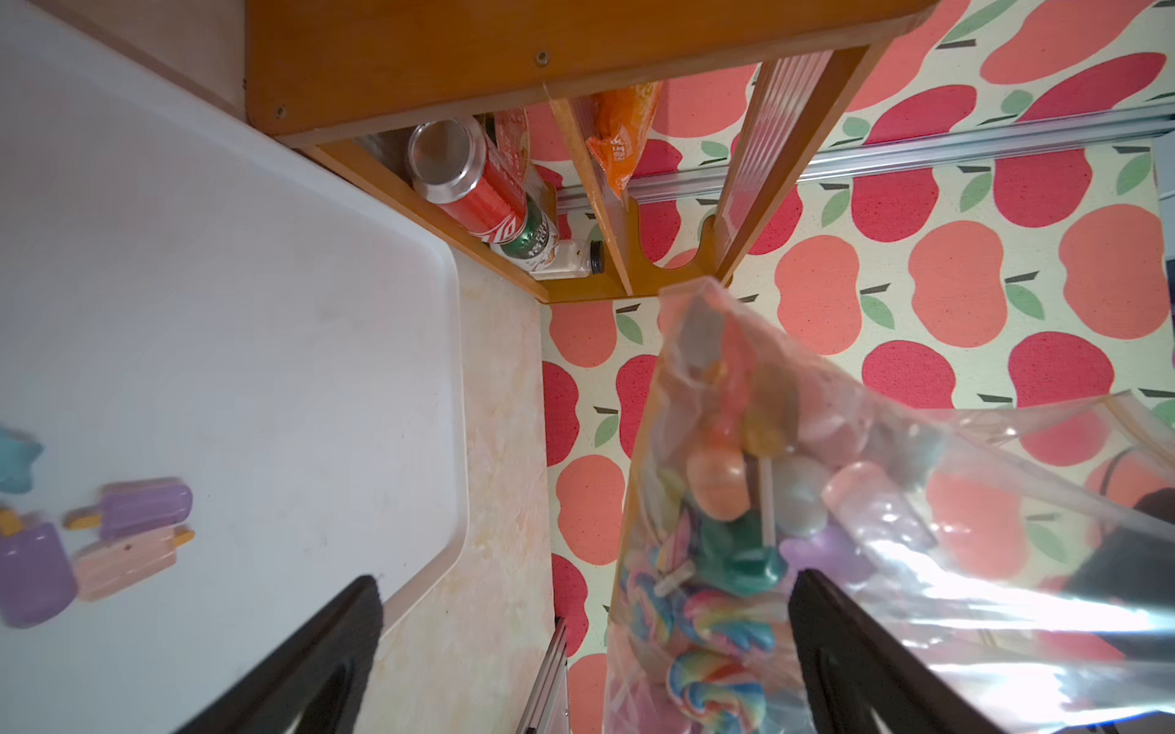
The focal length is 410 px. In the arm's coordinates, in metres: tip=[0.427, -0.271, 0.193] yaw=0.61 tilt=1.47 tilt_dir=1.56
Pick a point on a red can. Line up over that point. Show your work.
Red can: at (462, 179)
Going straight down, the gripper lands at: (11, 591)
Offset right in the image: about 0.078 m
Offset up in the image: about 0.238 m
Image right, in the arm's axes = (cos(yaw), sin(yaw)) = (cos(0.61), sin(0.61)) = (0.820, 0.573)
Image up, in the arm's axes = (-sin(yaw), cos(yaw)) = (-0.573, 0.820)
Move = offset right * image right + offset up * image up = 0.078 * (0.820, 0.573) + 0.238 * (-0.573, 0.820) = (-0.072, 0.240) m
New position = tip + move = (0.427, -0.271) + (-0.072, 0.240) = (0.355, -0.031) m
Length of the move = sqrt((-0.072)^2 + 0.240^2) = 0.251 m
Already lined up (within 0.02 m)? 0.251 >= 0.02, so no
